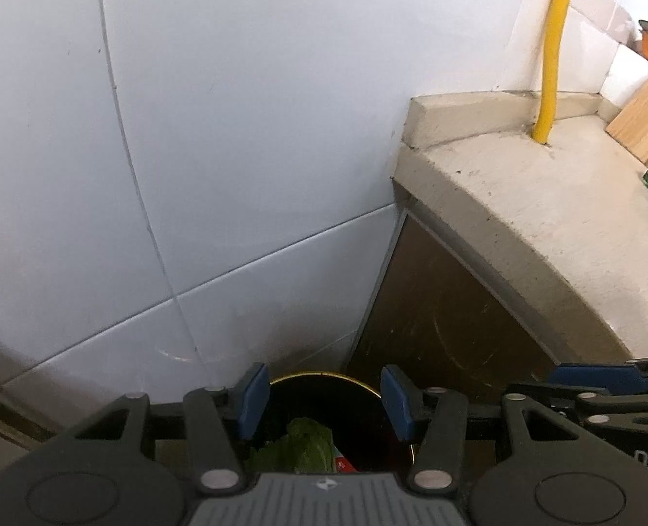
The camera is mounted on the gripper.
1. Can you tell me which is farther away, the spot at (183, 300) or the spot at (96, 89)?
The spot at (183, 300)
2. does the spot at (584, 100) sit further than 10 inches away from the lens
Yes
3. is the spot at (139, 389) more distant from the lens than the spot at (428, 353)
No
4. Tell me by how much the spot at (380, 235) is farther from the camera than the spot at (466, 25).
Approximately 5.7 inches
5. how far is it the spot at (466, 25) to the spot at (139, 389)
Approximately 16.5 inches
